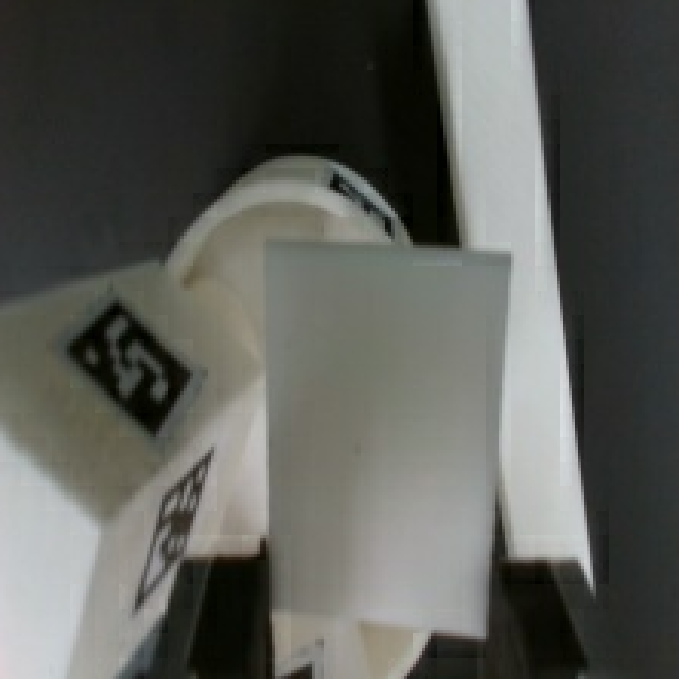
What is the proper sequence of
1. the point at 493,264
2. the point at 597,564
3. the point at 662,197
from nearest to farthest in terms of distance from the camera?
the point at 493,264 → the point at 662,197 → the point at 597,564

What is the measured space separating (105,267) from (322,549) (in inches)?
4.76

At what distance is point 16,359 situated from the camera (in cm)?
9.1

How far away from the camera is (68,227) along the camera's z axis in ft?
0.549

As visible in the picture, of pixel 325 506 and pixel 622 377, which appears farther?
pixel 622 377

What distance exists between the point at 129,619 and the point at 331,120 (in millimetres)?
97

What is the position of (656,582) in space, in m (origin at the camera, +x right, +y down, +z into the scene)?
(0.111, 0.048, 0.169)

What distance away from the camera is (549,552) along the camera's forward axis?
0.447ft

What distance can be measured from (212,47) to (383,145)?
5.6 cm

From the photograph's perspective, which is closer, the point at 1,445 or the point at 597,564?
the point at 1,445

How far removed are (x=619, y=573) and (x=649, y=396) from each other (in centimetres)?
3.8

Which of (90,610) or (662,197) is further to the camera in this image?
(662,197)

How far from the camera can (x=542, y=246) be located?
0.399 feet

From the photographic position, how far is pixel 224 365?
0.134 metres

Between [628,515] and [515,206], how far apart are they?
0.089 metres

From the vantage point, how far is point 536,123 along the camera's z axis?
0.383 feet

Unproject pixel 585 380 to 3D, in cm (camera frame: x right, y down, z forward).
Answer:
(8.1, 0.8, 15.9)

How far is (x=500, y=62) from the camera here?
0.115m

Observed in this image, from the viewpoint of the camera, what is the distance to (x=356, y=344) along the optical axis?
0.079 meters

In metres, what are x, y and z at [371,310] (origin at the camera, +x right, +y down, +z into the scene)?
(0.005, -0.003, 0.078)

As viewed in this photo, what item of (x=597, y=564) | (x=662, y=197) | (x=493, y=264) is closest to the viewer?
(x=493, y=264)

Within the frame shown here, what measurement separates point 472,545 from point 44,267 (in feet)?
0.519

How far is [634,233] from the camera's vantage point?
5.88 inches
